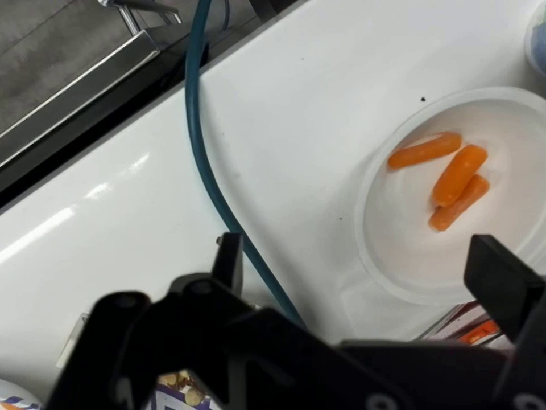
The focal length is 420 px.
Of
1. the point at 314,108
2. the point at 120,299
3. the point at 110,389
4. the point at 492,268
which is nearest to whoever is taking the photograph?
the point at 110,389

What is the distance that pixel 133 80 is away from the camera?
0.315 metres

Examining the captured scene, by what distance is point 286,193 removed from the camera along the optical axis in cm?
30.8

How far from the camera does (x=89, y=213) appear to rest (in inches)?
11.55

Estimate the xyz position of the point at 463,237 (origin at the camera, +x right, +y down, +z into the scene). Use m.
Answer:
(0.152, 0.026, 0.332)

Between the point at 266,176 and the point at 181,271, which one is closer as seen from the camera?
the point at 266,176

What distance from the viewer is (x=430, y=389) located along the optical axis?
82 millimetres

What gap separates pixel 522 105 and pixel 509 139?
48 mm

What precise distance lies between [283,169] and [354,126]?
0.058 meters

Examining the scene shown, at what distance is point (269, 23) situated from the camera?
0.871 ft

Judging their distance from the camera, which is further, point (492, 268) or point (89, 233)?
point (89, 233)

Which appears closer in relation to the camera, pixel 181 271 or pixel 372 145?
pixel 372 145

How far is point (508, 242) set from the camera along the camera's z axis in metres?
0.307

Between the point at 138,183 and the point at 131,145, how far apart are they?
0.027 m

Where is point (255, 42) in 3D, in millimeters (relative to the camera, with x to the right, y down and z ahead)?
(-11, -102, 262)

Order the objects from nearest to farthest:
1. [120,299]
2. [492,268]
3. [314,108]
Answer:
[120,299] → [492,268] → [314,108]

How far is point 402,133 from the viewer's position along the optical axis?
0.794 feet

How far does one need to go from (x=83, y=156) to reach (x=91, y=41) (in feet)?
2.969

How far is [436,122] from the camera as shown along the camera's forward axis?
28.2 centimetres

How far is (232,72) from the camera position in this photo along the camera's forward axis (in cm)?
26.7

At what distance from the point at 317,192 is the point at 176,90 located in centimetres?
12.3

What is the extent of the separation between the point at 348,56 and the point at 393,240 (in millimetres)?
147

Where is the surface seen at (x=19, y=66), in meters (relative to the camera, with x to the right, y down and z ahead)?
(-0.628, -0.344, 1.039)
